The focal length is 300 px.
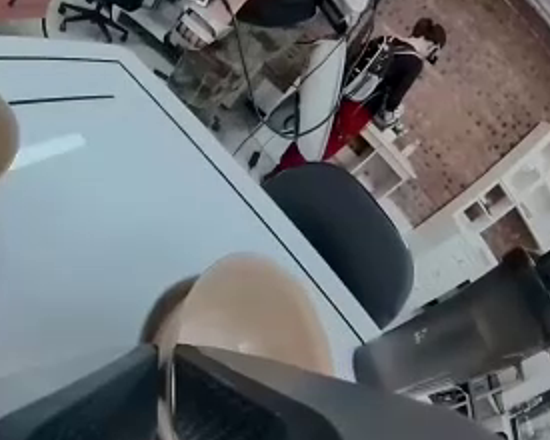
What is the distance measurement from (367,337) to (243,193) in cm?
22.6

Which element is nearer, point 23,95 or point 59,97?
point 23,95

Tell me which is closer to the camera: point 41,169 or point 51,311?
point 51,311

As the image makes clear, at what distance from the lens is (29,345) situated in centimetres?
12.1

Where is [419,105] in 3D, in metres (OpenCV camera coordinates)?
(1.369, -1.007, 2.749)

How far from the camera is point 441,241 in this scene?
2.594m

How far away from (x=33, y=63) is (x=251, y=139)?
2.463 m

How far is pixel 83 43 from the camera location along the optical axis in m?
0.317

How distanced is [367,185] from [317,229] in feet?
7.512

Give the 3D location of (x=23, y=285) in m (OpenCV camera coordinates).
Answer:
(-0.142, 0.042, 0.134)

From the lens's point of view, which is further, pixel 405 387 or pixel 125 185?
pixel 405 387

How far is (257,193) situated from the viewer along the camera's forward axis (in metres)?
0.380

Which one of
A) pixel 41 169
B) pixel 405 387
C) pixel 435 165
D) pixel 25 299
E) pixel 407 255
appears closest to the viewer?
pixel 25 299

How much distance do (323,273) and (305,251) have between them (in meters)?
0.034

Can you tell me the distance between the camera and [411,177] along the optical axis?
248.9 centimetres

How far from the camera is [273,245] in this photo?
1.112ft

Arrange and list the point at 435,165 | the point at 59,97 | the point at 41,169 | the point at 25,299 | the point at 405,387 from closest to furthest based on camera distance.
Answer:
1. the point at 25,299
2. the point at 41,169
3. the point at 59,97
4. the point at 405,387
5. the point at 435,165

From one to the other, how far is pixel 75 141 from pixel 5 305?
15.9 centimetres

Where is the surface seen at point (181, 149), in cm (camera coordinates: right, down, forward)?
(-10.3, -8.1, 32.4)

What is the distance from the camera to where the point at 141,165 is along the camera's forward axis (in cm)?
26.3

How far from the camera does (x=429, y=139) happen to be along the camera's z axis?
9.360 feet

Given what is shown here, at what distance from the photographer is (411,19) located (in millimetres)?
2446

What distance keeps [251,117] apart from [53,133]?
9.687 feet
